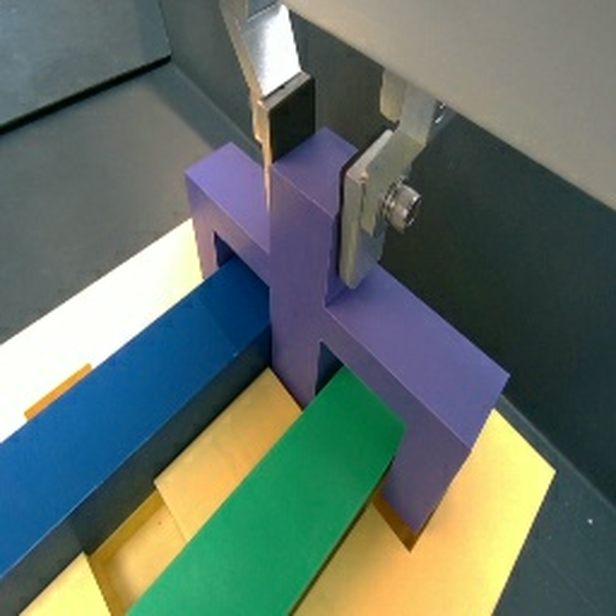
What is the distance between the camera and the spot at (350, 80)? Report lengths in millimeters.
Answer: Its depth is about 285 millimeters.
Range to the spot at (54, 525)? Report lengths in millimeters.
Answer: About 134 millimeters from the camera.
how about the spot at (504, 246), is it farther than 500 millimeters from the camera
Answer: No
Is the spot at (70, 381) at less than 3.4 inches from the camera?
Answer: No
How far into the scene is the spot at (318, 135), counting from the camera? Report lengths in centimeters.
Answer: Close to 14.2 centimeters.
